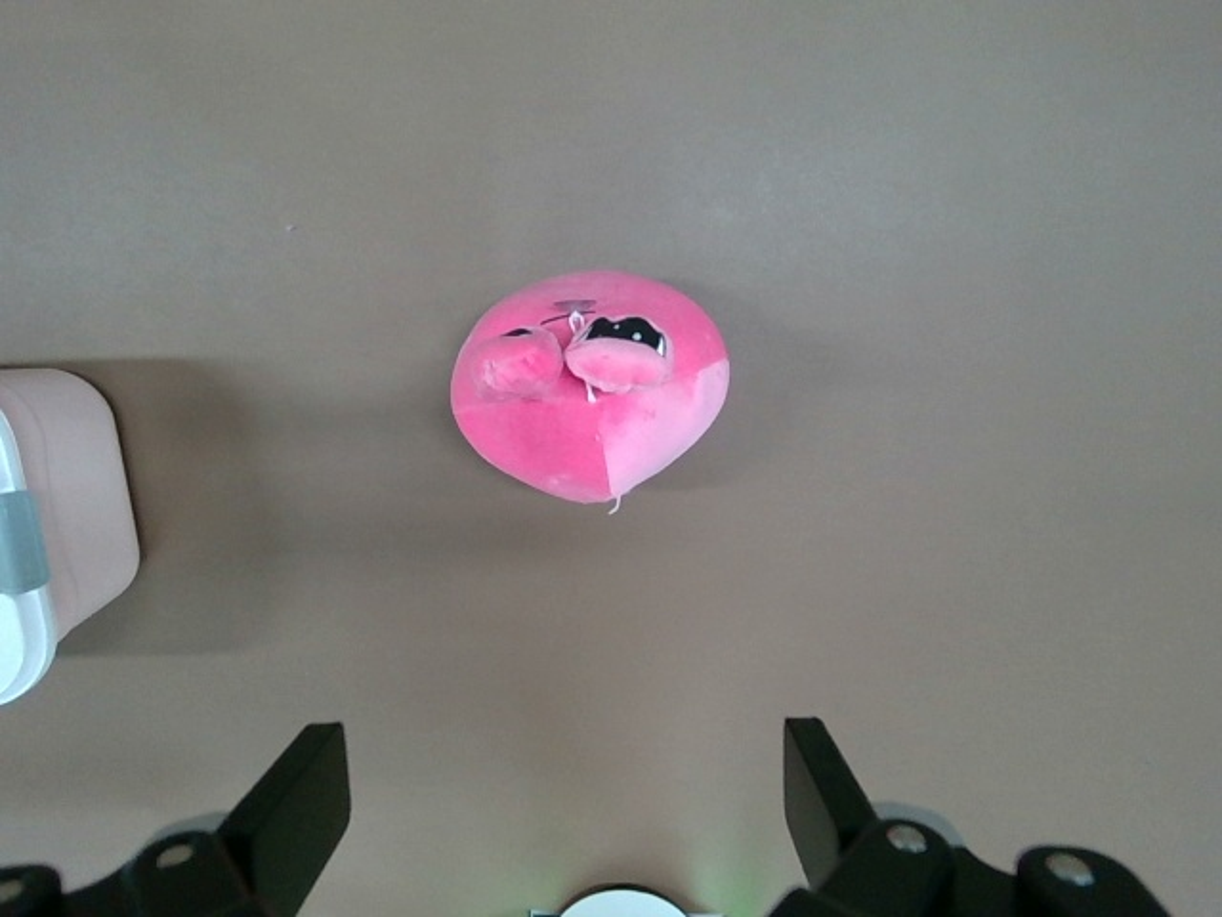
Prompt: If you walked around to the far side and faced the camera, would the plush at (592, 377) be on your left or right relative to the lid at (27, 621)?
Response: Left

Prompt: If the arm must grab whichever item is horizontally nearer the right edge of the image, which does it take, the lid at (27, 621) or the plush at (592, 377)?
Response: The plush

